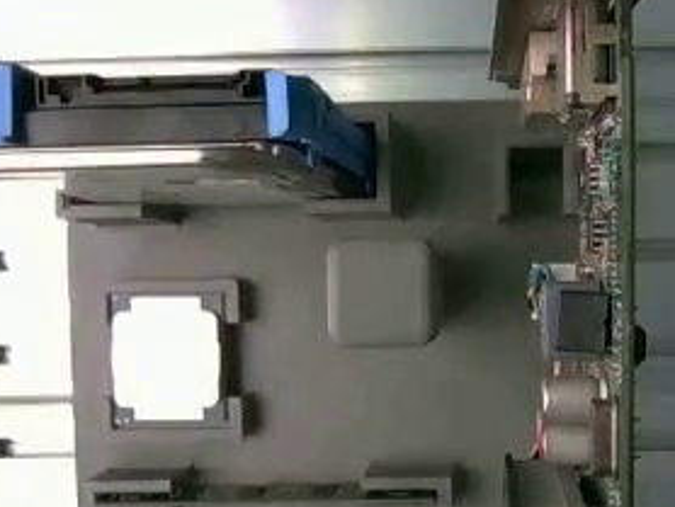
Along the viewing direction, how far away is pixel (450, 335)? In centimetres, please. 39.1
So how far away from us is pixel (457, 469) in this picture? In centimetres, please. 38.8
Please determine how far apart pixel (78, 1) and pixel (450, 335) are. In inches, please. 8.3
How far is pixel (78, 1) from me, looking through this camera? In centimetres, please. 43.1
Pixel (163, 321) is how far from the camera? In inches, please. 15.6
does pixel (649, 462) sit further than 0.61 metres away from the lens No
